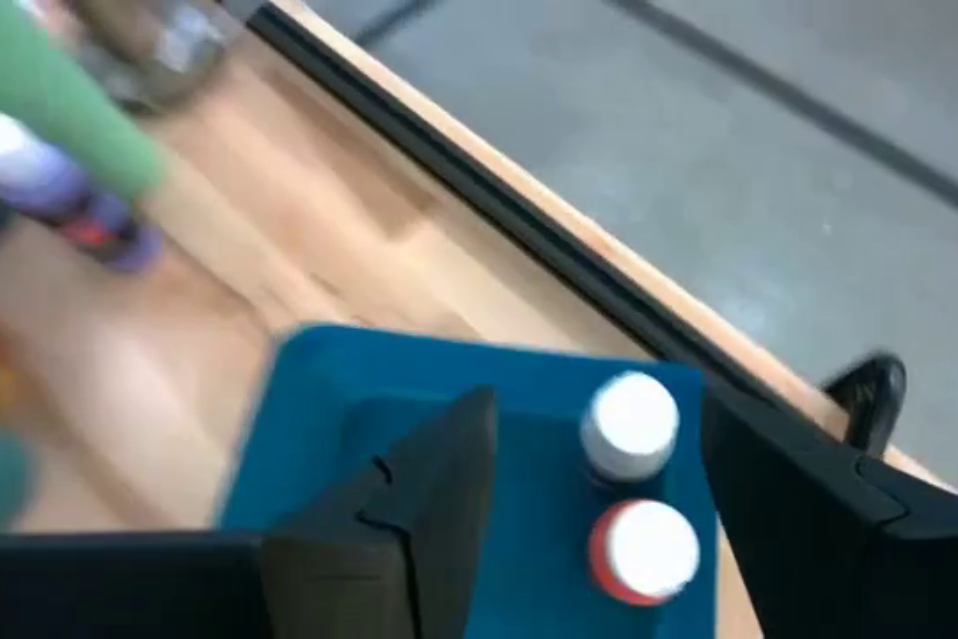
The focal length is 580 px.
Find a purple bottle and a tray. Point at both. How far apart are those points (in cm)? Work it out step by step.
Purple bottle: at (39, 180), depth ≈ 26.1 cm
Tray: at (359, 382), depth ≈ 28.8 cm
Difference across the image ≈ 16.8 cm
Depth difference = 28.8 - 26.1 = 2.7 cm
Total distance = sqrt(difference across the image^2 + depth difference^2) = sqrt(16.8^2 + 2.7^2) = 17.0 cm
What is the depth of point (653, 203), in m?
1.357
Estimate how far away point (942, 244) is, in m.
1.307
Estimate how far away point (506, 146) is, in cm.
142.8
